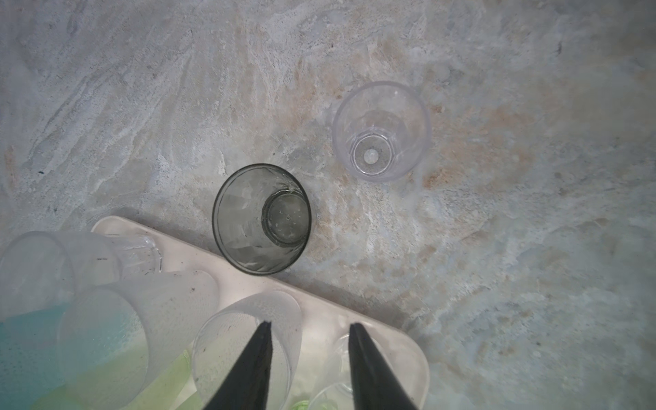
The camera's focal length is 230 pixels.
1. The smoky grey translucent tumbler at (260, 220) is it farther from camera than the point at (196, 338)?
yes
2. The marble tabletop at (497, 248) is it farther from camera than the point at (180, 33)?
no
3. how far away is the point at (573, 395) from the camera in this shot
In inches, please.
about 7.4 inches
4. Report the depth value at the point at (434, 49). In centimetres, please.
about 21.8 centimetres
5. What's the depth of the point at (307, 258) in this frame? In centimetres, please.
about 23.4 centimetres
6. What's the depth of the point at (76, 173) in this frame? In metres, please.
about 0.294 metres
